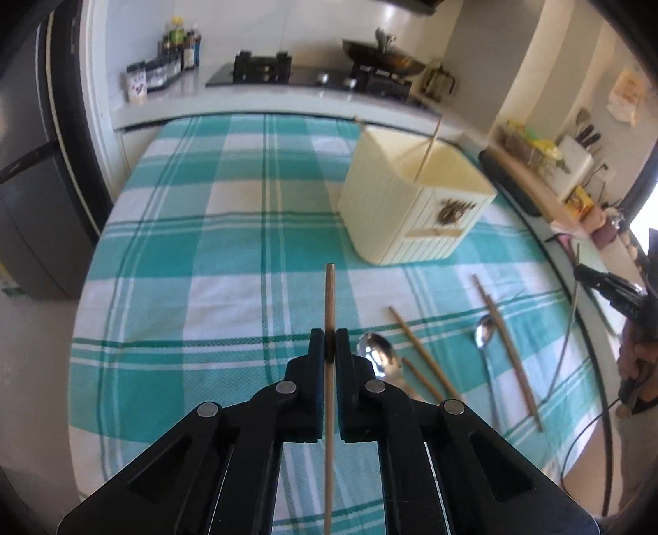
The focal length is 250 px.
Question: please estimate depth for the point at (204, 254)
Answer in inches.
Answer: Around 10.4 inches.

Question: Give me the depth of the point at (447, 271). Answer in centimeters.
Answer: Its depth is about 33.1 centimeters.

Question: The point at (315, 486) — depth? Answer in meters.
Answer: Depth: 0.156 meters.

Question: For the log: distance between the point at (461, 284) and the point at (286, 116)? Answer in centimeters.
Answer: Estimated: 52.2 centimeters.

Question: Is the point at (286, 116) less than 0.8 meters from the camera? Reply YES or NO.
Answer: YES

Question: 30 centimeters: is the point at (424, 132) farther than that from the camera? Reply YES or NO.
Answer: YES

